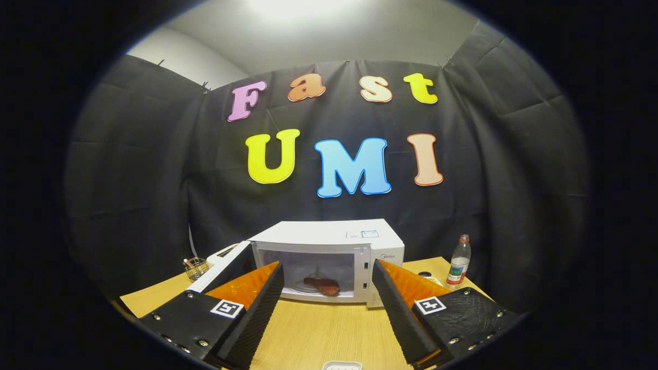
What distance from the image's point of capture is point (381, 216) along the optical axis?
771mm

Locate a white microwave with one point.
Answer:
(328,257)

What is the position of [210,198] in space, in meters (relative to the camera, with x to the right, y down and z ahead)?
(-0.683, 0.084, 0.877)

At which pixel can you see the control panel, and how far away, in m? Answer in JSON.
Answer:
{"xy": [391, 256], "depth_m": 0.339}

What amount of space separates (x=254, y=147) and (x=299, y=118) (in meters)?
0.302

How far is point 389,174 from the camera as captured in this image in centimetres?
79.4

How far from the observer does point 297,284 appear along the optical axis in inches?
18.66

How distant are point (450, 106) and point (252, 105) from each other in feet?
3.857

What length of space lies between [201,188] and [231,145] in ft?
1.118

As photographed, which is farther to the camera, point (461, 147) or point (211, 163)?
point (211, 163)

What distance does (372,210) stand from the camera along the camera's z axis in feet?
2.564

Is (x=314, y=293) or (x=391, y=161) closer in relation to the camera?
(x=314, y=293)

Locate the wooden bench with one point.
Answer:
(312, 340)

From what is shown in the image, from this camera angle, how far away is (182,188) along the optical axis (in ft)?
2.725

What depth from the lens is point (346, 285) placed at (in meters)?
0.452

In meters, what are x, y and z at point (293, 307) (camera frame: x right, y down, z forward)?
(-0.105, 0.407, 0.398)

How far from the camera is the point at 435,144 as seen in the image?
30.47 inches

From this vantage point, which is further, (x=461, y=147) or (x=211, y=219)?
(x=211, y=219)

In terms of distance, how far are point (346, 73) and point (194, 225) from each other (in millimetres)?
1436

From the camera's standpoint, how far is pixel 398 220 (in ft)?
2.469
